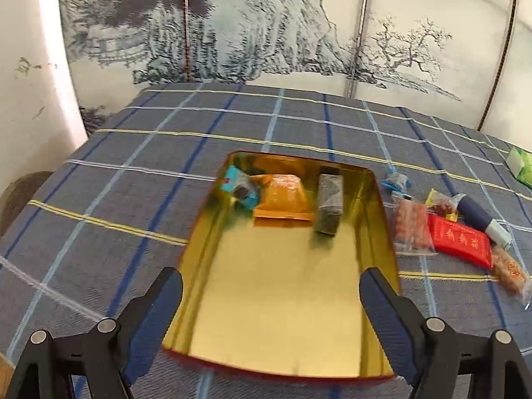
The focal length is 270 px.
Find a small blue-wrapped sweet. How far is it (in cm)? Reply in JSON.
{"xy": [239, 187], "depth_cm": 29.4}
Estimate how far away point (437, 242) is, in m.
0.276
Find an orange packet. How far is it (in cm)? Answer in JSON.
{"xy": [285, 197], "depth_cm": 29.5}
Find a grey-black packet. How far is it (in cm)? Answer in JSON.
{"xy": [330, 204], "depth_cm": 27.6}
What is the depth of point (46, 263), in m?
0.225
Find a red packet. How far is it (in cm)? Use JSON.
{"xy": [461, 241], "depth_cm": 27.4}
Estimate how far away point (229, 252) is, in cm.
26.7
